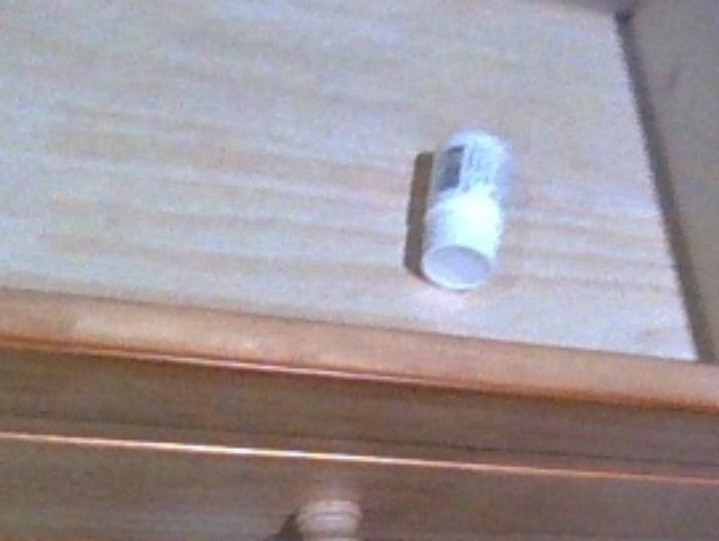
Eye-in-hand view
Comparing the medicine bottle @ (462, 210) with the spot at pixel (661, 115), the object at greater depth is the spot at pixel (661, 115).
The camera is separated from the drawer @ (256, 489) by 288 mm.
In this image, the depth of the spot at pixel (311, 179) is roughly 424 mm.
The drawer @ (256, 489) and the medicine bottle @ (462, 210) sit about 157 mm from each other.
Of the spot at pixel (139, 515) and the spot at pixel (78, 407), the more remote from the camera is the spot at pixel (139, 515).
